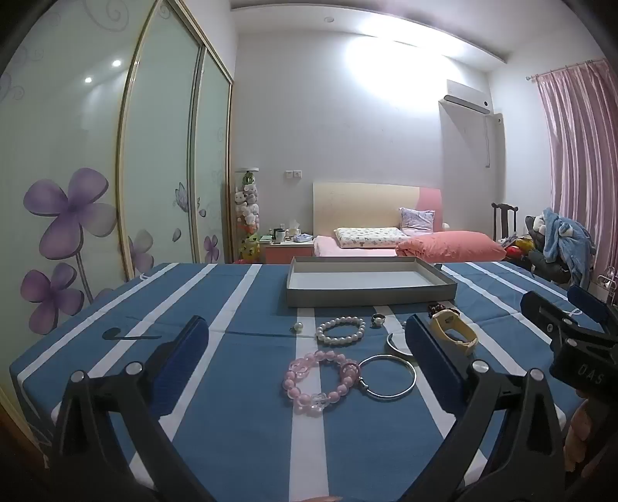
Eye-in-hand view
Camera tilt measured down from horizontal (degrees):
14
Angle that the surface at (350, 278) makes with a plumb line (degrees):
88
